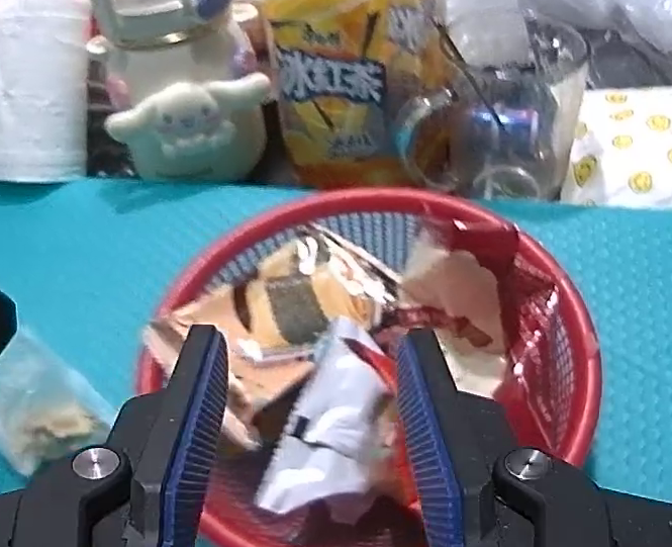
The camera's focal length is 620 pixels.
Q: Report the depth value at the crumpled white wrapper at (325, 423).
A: Around 221 millimeters.
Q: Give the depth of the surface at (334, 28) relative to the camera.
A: Around 305 millimeters.
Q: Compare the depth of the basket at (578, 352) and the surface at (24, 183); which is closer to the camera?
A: The basket at (578, 352).
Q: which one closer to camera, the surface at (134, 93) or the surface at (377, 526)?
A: The surface at (377, 526).
